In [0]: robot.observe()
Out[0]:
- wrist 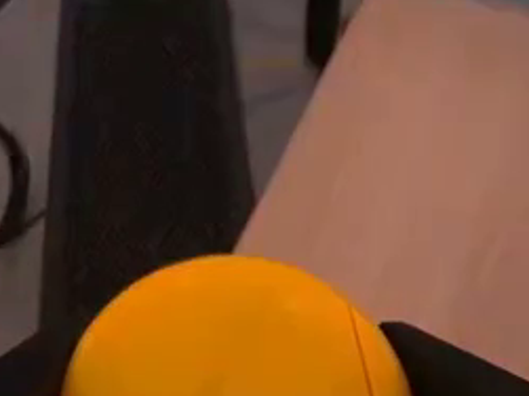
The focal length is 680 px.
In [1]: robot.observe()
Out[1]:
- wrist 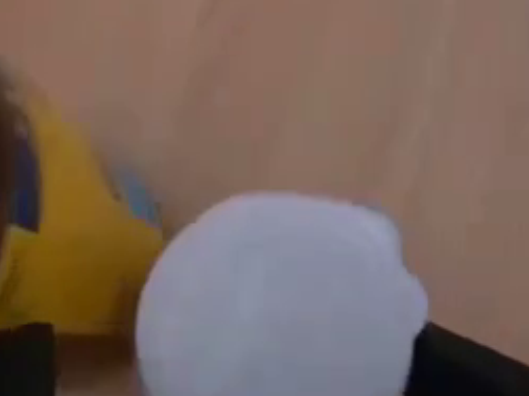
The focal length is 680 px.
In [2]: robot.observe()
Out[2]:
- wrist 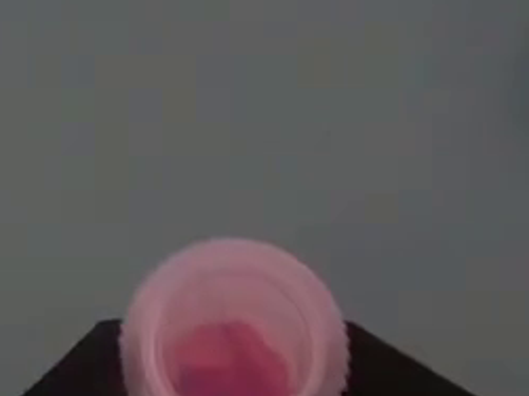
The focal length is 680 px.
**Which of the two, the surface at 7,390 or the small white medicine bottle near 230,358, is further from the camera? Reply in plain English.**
the surface at 7,390

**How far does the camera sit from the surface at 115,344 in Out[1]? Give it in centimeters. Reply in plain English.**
18.6 centimeters from the camera.

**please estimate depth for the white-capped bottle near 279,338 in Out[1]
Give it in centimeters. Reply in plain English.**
9.7 centimeters from the camera.

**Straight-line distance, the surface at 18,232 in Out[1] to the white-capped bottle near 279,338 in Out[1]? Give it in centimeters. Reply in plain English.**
Best guess: 4.0 centimeters.

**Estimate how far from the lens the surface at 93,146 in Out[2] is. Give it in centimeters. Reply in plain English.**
Maybe 17.4 centimeters.

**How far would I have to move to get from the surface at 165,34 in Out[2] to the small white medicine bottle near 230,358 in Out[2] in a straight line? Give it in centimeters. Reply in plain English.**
It comes to 11.0 centimeters.

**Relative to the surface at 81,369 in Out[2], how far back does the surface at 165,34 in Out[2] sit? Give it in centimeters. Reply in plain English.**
10.6 centimeters farther.

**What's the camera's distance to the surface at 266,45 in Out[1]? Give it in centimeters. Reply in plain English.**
The surface at 266,45 in Out[1] sits about 20.1 centimeters away.

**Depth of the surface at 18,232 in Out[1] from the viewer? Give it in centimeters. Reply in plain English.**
Roughly 9.4 centimeters from the viewpoint.

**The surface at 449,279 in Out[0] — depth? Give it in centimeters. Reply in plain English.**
It's about 25.9 centimeters away.

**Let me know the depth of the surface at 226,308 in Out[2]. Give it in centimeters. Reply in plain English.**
10.7 centimeters from the camera.

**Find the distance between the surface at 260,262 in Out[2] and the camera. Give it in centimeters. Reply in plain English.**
I'd say 10.7 centimeters.

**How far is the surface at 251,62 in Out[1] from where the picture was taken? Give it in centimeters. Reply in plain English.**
Maybe 20.0 centimeters.

